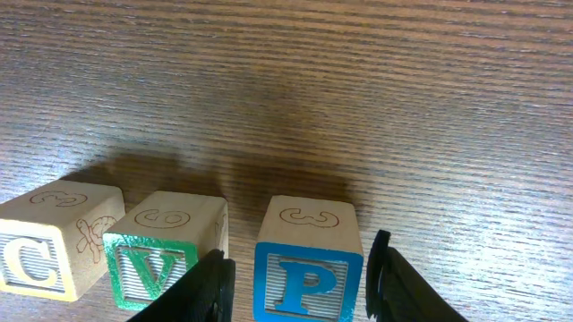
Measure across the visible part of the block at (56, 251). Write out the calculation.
Physical span ≈ 4.2 cm
Edge pixels: (51, 298), (65, 180)
Span in the image = √((65 - 51)² + (298 - 180)²) = 119 px
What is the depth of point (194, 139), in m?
0.106
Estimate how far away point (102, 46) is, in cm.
9.9
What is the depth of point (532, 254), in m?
0.105
